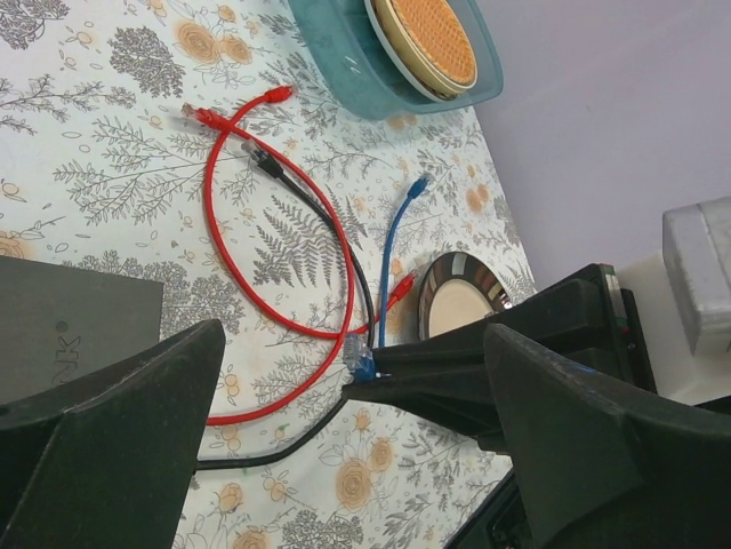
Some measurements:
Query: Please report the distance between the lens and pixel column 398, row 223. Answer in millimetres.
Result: approx. 520 millimetres
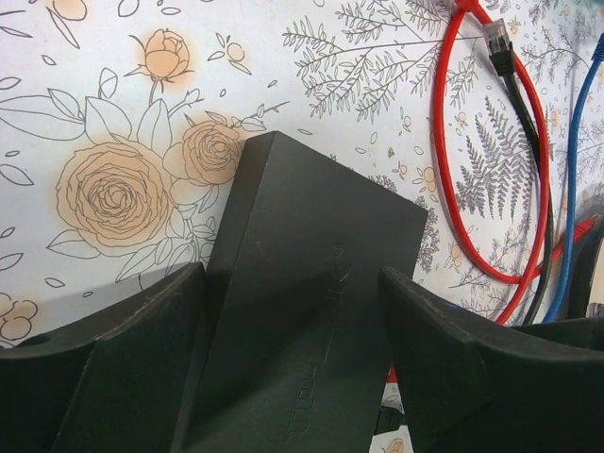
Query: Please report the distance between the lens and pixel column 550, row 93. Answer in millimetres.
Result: approx. 317 millimetres
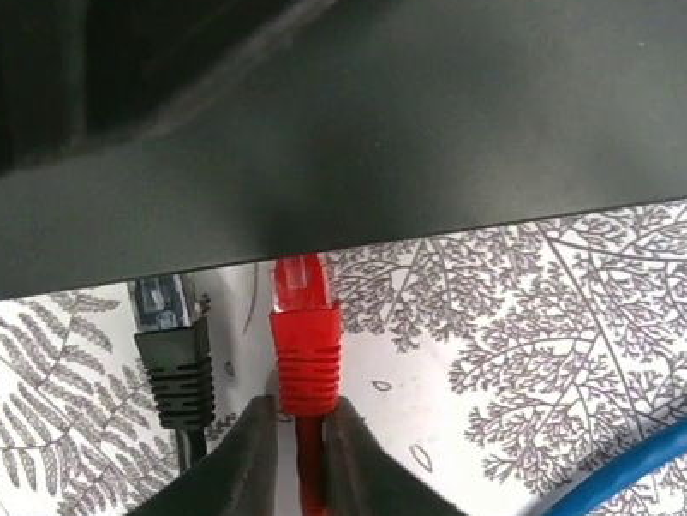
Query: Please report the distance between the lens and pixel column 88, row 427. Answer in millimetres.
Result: approx. 156 millimetres
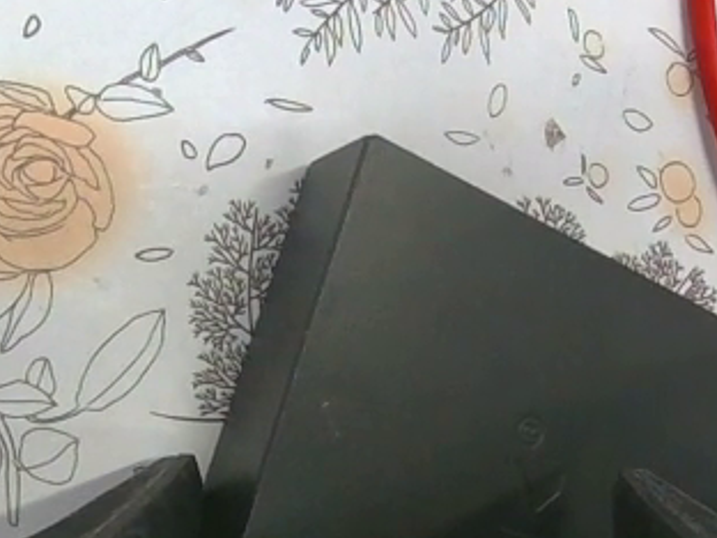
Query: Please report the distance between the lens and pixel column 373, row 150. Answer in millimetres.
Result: approx. 144 millimetres
